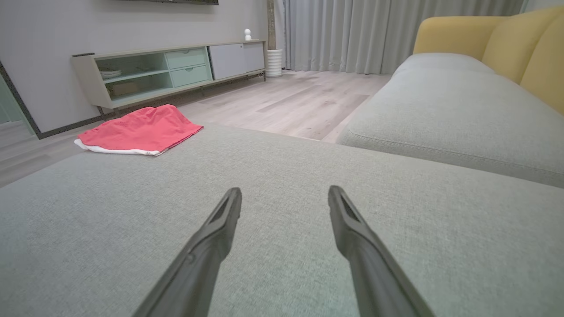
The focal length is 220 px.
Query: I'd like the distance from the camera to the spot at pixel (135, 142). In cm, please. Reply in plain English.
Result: Depth: 42.0cm.
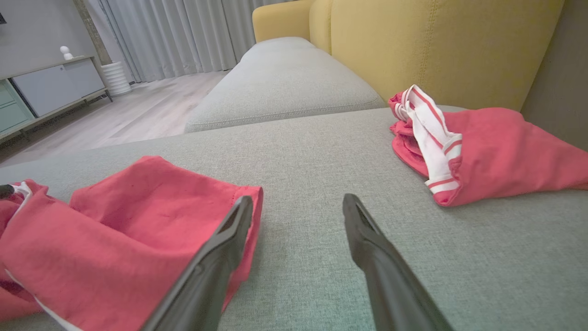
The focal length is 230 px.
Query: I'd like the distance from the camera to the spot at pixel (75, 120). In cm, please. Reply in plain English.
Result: Depth: 217.3cm.
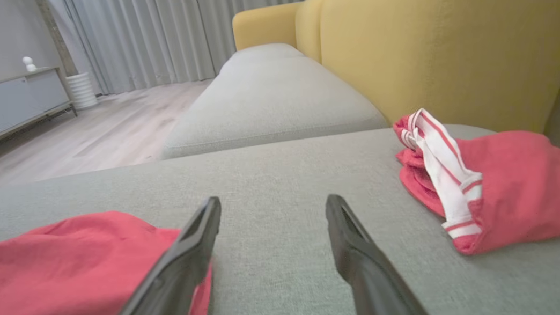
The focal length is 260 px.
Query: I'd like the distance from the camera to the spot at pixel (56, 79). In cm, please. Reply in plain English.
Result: Depth: 255.5cm.
